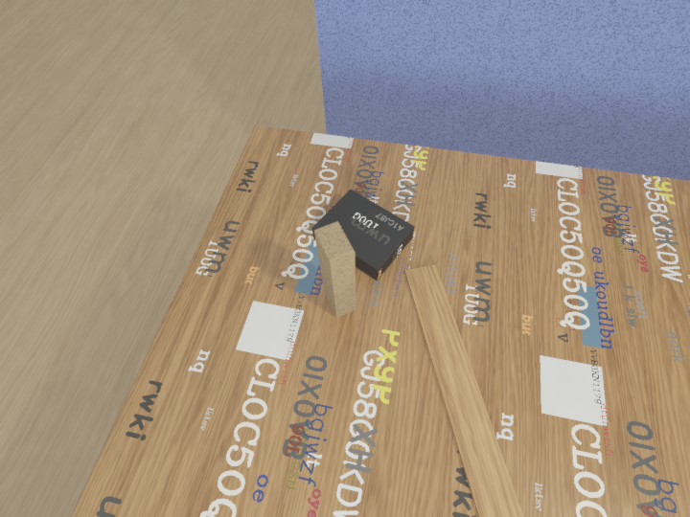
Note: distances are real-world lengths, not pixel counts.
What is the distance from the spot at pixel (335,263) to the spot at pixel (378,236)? 11.7 cm
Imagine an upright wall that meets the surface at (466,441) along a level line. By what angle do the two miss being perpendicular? 0 deg
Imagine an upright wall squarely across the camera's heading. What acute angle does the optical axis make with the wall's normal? 59 deg
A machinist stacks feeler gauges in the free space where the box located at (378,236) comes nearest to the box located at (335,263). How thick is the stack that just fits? 2.3 cm
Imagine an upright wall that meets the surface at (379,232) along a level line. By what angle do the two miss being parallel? 90 deg
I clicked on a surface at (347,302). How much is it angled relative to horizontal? 90 deg
